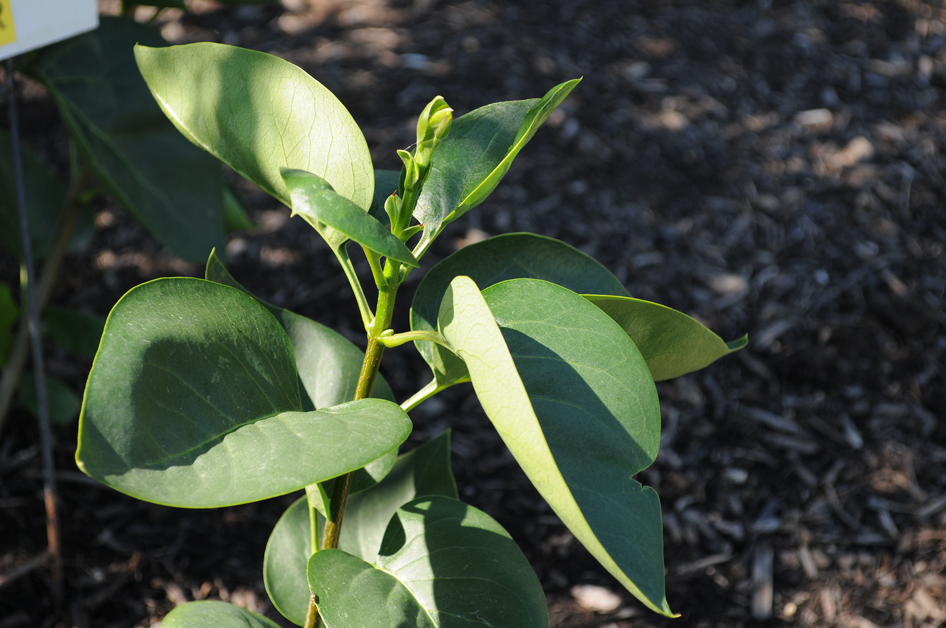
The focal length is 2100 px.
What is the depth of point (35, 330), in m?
0.787
